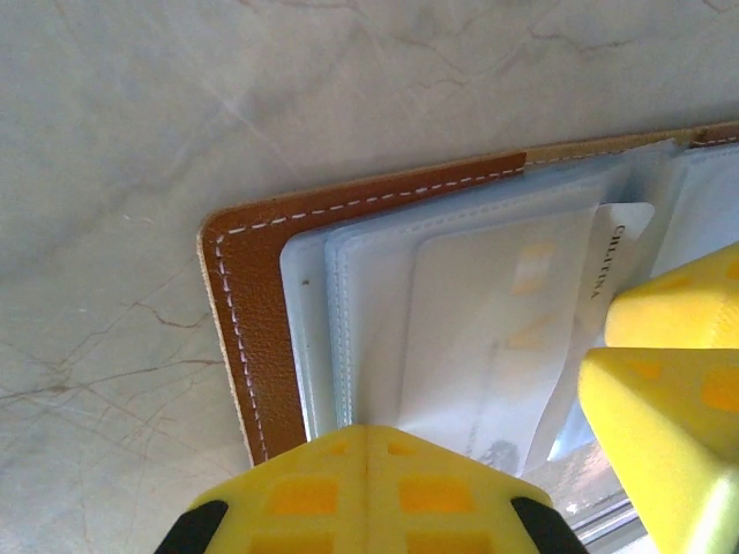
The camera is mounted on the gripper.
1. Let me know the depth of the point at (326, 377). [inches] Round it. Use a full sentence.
The z-distance from the camera to the point at (326, 377) is 3 inches.
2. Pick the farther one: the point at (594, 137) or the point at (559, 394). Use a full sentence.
Of the point at (594, 137) and the point at (559, 394), the more remote from the camera is the point at (559, 394).
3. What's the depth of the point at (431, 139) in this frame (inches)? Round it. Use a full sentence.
The range from the camera to the point at (431, 139) is 3 inches.
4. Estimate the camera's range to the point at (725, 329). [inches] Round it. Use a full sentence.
From where the picture was taken, the point at (725, 329) is about 4 inches away.
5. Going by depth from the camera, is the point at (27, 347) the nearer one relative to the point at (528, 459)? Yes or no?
Yes
